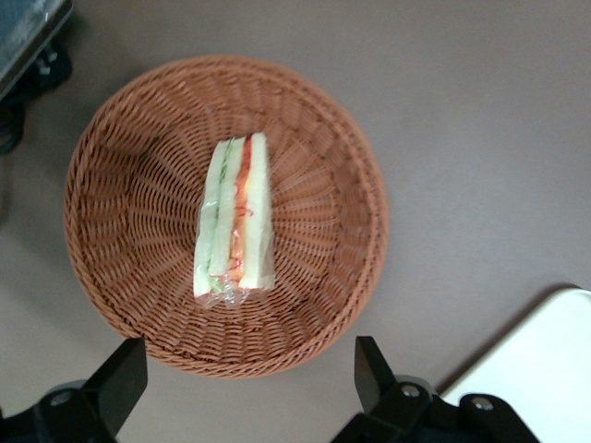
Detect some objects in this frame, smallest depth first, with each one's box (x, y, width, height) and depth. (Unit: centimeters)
- wrapped sandwich: [194, 133, 80, 174]; 25.8 cm
- brown wicker basket: [65, 56, 323, 321]; 36.3 cm
- white rectangular board: [442, 289, 149, 154]; 38.8 cm

